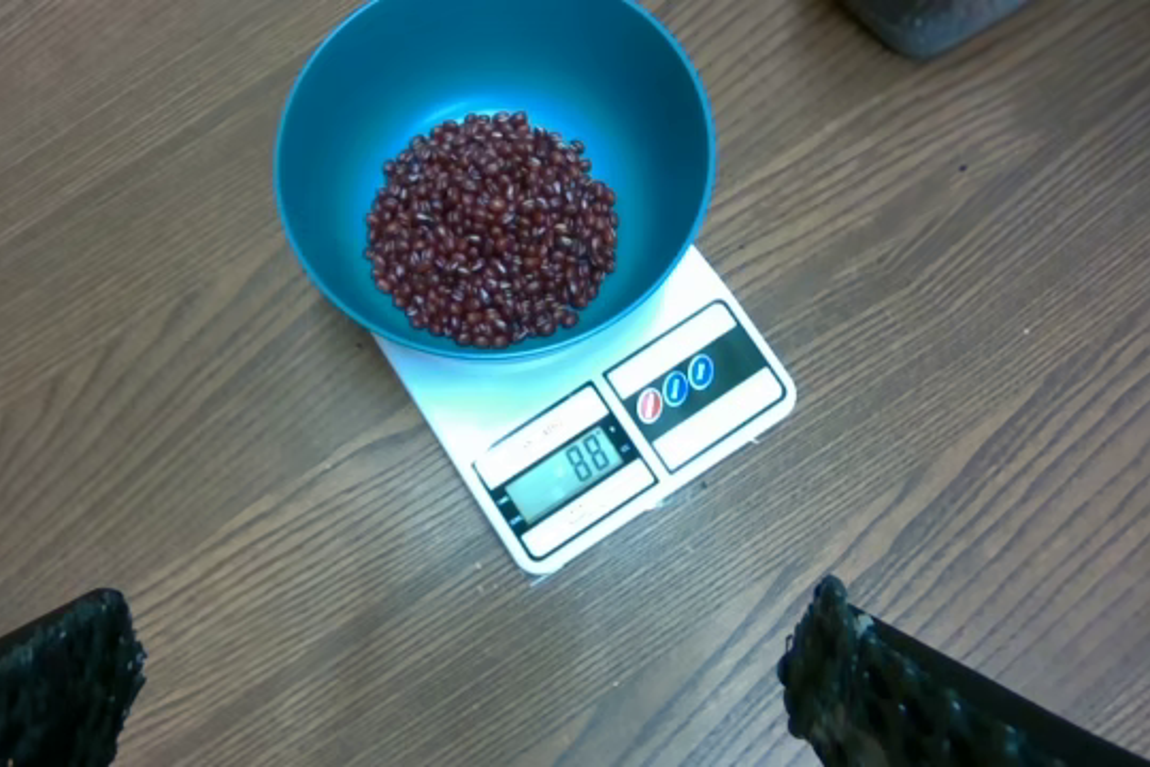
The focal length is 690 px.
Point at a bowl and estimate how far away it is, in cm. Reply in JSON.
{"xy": [422, 62], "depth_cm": 31.1}
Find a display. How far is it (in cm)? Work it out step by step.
Pixel: (584, 459)
Edges: (517, 506), (611, 443)
Size in the image = √((611 - 517)² + (506 - 443)²) = 113 px
Physical size ≈ 5.2 cm
Depth = focal length × physical size / size in the image = 690 × 5.2 / 113 = 31.8 cm
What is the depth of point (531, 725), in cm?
30.7
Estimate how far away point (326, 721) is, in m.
0.31
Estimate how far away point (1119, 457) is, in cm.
31.6
